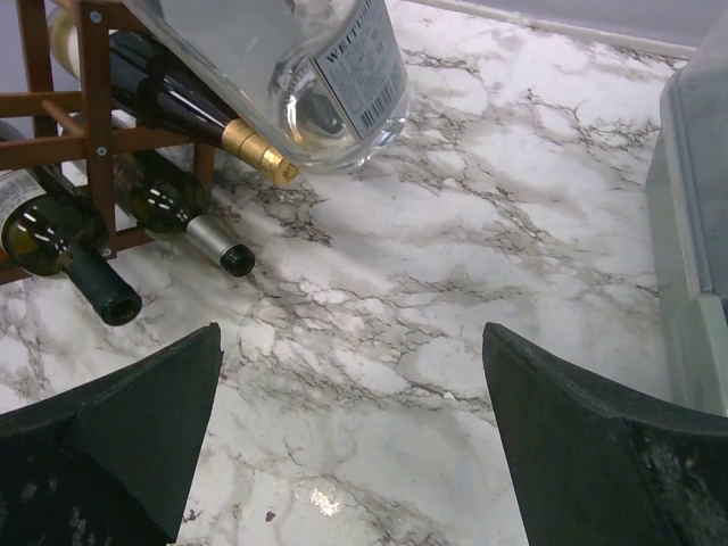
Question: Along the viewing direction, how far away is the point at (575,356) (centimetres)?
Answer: 36.3 centimetres

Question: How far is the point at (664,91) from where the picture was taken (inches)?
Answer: 11.9 inches

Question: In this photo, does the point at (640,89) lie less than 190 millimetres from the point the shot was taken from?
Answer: nope

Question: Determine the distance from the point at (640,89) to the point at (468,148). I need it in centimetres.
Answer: 17.3 centimetres

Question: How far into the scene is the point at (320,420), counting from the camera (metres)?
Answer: 0.404 metres

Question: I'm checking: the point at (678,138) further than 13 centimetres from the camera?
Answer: yep

